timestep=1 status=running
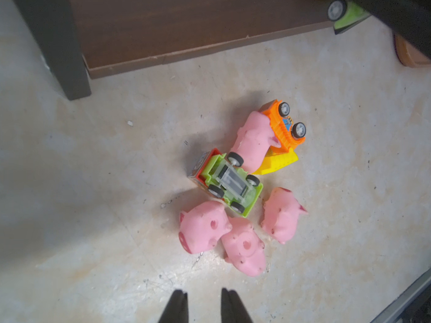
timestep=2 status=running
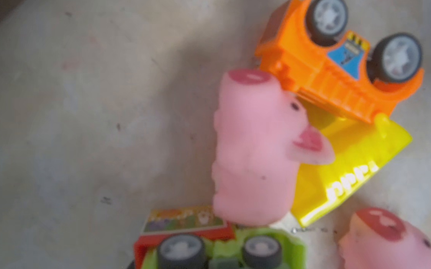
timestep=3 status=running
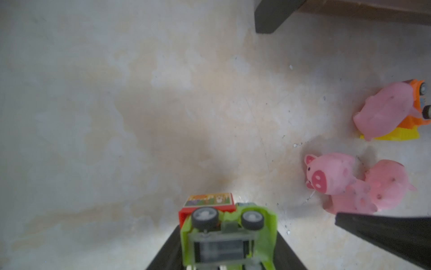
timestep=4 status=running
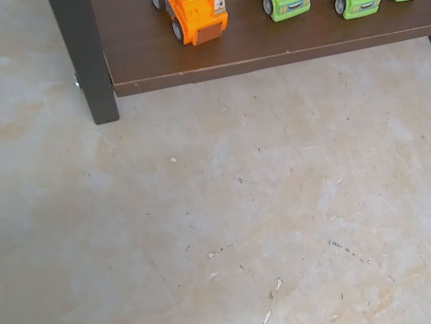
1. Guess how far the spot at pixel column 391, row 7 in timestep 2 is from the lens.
Around 10 centimeters.
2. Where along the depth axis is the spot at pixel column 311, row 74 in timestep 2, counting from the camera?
The camera is 7 centimeters from the spot at pixel column 311, row 74 in timestep 2.
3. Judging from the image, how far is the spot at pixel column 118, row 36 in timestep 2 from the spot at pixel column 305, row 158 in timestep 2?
It comes to 7 centimeters.
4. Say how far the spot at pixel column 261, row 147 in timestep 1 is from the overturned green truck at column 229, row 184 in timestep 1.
I'd say 4 centimeters.
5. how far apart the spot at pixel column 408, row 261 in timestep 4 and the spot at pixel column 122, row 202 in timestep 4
roughly 20 centimeters
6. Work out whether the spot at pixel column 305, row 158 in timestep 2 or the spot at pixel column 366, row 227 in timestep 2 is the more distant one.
That would be the spot at pixel column 366, row 227 in timestep 2.
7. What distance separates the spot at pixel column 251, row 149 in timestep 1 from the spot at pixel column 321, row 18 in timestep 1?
roughly 12 centimeters
